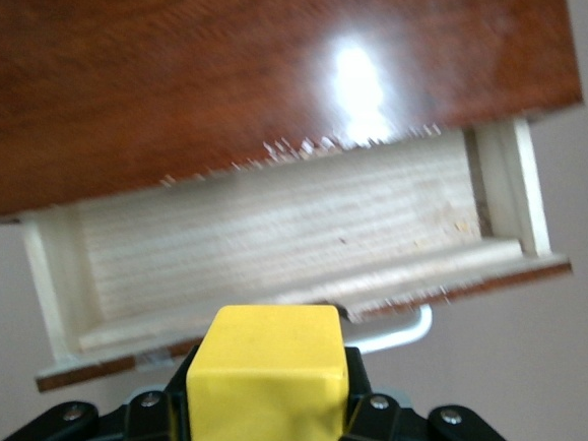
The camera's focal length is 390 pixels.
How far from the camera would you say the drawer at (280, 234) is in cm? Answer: 29.6 centimetres
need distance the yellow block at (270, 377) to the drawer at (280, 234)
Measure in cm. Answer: 17.7 centimetres
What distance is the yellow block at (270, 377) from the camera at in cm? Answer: 12.3 centimetres
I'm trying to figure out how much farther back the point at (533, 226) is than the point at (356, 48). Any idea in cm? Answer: 4.8 centimetres
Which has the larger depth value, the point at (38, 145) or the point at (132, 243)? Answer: the point at (132, 243)
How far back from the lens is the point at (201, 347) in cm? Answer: 13.7 centimetres
